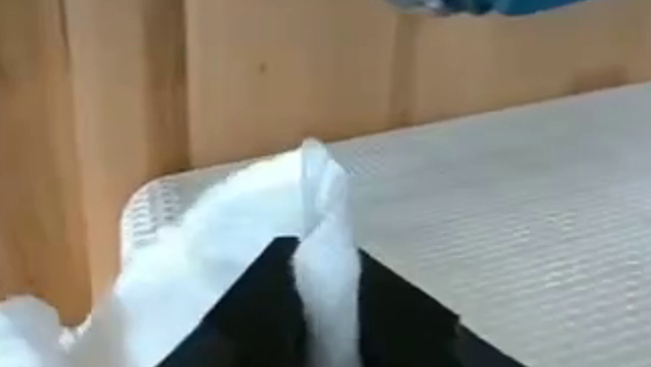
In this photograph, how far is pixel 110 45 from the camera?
238mm

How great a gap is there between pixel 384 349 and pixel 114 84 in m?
0.201

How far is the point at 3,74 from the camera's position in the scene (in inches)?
8.93

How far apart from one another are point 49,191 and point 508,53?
0.208 m

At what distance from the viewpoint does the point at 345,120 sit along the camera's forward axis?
286 millimetres

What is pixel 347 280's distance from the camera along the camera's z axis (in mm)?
88

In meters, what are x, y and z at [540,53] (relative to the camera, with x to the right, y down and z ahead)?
(0.098, -0.060, 0.312)

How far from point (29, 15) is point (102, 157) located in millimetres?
60

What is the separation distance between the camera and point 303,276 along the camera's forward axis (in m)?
0.089

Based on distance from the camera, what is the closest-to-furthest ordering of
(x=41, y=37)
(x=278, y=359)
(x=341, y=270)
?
(x=278, y=359), (x=341, y=270), (x=41, y=37)

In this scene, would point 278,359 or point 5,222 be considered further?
point 5,222

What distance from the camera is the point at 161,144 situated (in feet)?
0.851

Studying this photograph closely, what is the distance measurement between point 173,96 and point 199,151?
26 mm

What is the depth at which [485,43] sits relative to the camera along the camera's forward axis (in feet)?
0.979

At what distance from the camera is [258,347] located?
0.068 meters

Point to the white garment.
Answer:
(309, 201)

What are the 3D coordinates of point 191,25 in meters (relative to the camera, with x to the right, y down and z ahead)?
(-0.052, -0.061, 0.246)

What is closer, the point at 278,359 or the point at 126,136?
the point at 278,359
